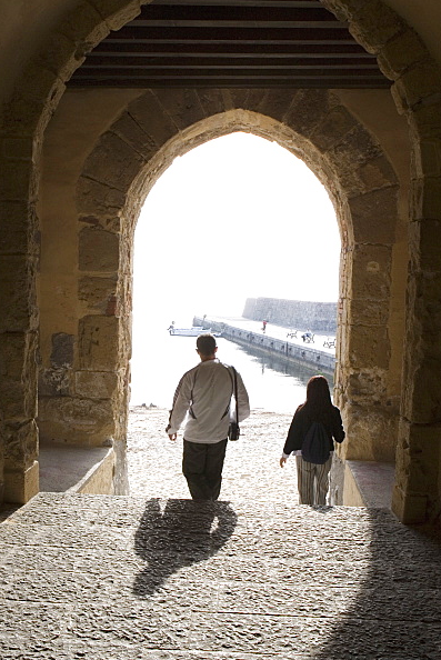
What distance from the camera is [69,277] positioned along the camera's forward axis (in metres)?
5.85

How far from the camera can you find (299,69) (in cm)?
511

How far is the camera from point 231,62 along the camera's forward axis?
5.01 meters

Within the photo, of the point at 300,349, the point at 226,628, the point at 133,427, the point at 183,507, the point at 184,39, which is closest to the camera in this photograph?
the point at 226,628

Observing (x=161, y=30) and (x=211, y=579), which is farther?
(x=161, y=30)

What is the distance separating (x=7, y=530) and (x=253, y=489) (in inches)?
133

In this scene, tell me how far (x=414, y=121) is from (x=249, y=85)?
2125 mm

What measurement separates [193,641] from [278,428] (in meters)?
6.56

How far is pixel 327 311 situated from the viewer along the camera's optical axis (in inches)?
979

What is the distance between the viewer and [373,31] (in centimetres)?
362

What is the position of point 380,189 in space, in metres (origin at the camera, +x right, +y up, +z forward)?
(1.21, 1.07, 5.77)

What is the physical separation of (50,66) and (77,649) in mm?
2629

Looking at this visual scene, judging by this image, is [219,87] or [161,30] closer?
[161,30]

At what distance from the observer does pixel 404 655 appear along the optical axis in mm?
2321

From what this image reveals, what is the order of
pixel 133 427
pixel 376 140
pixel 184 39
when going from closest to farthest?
1. pixel 184 39
2. pixel 376 140
3. pixel 133 427

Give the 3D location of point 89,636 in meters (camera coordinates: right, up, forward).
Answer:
(-0.41, -0.97, 2.37)

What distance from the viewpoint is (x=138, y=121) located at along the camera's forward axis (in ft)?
18.9

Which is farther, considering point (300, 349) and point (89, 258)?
point (300, 349)

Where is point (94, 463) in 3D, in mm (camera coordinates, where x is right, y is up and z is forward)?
(-909, -969, 5432)

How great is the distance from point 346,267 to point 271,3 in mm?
2487

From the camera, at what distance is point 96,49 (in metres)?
4.72

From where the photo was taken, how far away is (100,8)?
11.7 feet

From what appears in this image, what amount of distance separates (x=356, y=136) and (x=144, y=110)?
1.62 m
